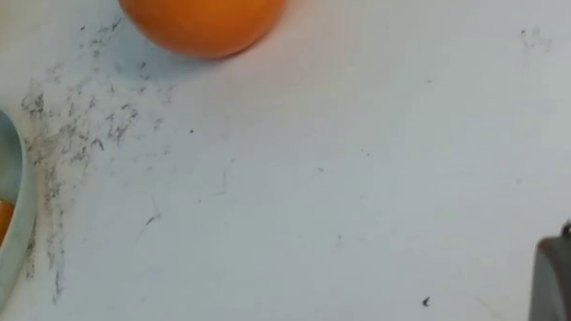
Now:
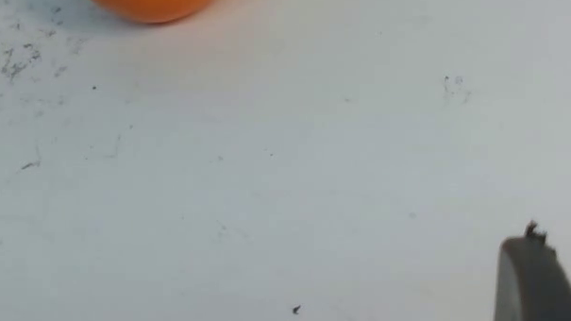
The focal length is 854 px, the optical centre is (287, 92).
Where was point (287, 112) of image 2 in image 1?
[374, 108]
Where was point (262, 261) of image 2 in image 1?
[383, 261]
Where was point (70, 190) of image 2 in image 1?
[192, 234]
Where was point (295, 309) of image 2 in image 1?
[425, 301]
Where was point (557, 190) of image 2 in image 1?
out of view
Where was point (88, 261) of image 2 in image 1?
[223, 298]
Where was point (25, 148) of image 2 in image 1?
[144, 205]
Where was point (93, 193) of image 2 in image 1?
[214, 232]
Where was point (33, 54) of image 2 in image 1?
[131, 113]
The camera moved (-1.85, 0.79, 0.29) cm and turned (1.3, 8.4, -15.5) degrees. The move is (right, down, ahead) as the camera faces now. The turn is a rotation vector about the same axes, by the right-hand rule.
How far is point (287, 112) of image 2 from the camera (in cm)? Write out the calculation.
Match in image 1: (374, 108)
Lens distortion: small
With the camera's turn undone = (374, 108) rotated by (-1.3, -8.4, 15.5) degrees = (240, 133)
Parallax in x = 240 - 287 = -47 px
Pixels from centre = 240 - 287 = -47 px
Depth = (focal length × move right - pixels from centre × move ahead) / parallax = (854 × (-1.85) - (-47) × 0.29) / (-47) = (-1579.9 - (-13.63)) / (-47) = -1566.27 / (-47) = 33.3 cm
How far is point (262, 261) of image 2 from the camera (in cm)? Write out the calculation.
Match in image 1: (383, 261)
Lens distortion: small
With the camera's turn undone = (383, 261) rotated by (-1.3, -8.4, 15.5) degrees = (208, 283)
Parallax in x = 208 - 262 = -54 px
Pixels from centre = 208 - 287 = -79 px
Depth = (focal length × move right - pixels from centre × move ahead) / parallax = (854 × (-1.85) - (-79) × 0.29) / (-54) = (-1579.9 - (-22.91)) / (-54) = -1556.99 / (-54) = 28.8 cm
